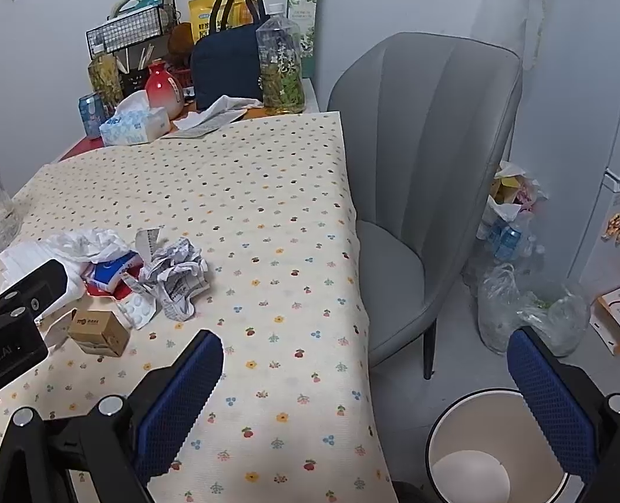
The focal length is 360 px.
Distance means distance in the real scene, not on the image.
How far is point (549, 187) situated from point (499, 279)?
37.2 centimetres

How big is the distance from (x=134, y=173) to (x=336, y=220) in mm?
382

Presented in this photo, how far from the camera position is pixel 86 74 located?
95.4cm

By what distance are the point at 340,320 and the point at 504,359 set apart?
95.3 cm

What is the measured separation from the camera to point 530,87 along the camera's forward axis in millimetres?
947

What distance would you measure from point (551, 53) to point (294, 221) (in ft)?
3.302

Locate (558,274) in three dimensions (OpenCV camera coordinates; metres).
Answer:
(0.823, 0.092, 0.999)

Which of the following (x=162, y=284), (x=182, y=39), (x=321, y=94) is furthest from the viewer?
(x=321, y=94)

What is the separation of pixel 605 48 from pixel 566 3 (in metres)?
0.203

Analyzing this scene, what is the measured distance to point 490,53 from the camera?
20.45 inches

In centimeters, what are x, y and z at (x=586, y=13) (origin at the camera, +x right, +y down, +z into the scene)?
(71.6, -63.6, 58.6)

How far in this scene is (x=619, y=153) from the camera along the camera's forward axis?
64.4cm

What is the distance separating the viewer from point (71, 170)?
0.627 metres

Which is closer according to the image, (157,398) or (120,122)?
(157,398)

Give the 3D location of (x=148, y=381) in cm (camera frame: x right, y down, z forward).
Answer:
(-4.3, 3.4, 8.4)

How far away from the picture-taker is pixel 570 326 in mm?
793

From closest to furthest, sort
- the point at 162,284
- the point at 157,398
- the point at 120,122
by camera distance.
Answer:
the point at 157,398, the point at 162,284, the point at 120,122

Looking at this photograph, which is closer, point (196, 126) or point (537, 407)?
point (537, 407)

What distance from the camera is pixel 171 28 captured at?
0.865 meters

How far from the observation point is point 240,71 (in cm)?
71.0

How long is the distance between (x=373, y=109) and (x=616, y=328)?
1.067m

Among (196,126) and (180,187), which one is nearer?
(180,187)

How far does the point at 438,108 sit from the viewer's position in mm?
641
